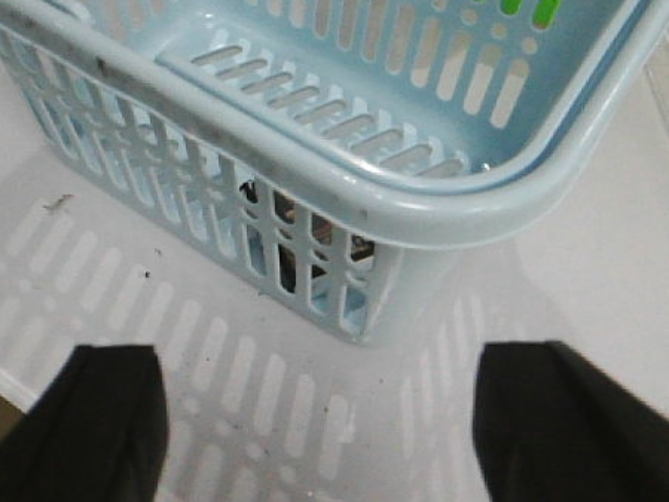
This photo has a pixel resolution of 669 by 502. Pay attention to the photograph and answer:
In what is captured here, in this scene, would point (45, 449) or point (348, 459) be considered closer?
point (45, 449)

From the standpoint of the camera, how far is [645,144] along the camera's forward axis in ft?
1.631

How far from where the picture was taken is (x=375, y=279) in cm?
31.3

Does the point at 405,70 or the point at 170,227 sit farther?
the point at 405,70

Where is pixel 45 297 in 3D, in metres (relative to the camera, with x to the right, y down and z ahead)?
(-0.160, 0.026, 0.402)

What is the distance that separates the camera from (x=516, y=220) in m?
0.237

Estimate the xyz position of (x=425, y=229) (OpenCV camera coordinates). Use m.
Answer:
(0.029, -0.007, 0.230)

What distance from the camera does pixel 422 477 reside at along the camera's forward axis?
37.3 centimetres

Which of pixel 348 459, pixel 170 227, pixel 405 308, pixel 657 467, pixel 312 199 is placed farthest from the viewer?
pixel 170 227

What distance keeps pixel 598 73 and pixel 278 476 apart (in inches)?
9.26

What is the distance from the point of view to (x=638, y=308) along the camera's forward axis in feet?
1.419

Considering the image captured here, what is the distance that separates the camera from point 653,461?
8.1 cm

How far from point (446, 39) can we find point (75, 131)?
21.8 centimetres

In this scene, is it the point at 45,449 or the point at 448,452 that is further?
the point at 448,452

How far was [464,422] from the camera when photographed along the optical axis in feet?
1.276

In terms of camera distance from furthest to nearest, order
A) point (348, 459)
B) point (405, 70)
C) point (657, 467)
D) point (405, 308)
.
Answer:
point (405, 70)
point (348, 459)
point (405, 308)
point (657, 467)

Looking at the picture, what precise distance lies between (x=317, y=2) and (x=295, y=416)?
26.2 centimetres

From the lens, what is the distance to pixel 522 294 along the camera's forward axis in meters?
0.430

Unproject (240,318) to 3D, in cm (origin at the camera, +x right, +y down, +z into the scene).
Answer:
(-5.2, 3.7, 40.6)

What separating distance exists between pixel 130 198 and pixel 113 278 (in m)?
0.047

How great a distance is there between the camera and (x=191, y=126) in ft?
0.815

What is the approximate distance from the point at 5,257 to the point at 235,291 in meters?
0.133

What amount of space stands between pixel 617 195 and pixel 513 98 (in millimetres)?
94
